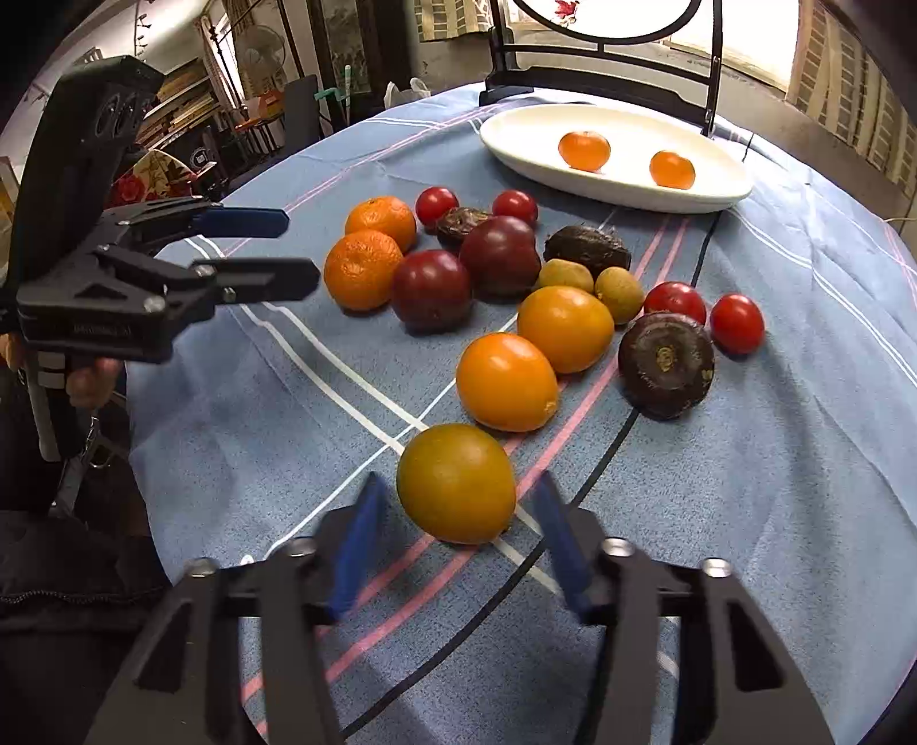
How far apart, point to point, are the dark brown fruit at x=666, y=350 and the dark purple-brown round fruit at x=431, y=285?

10.2 cm

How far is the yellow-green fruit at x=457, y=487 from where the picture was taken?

9.9 cm

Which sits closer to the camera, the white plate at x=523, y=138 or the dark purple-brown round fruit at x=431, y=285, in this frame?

the dark purple-brown round fruit

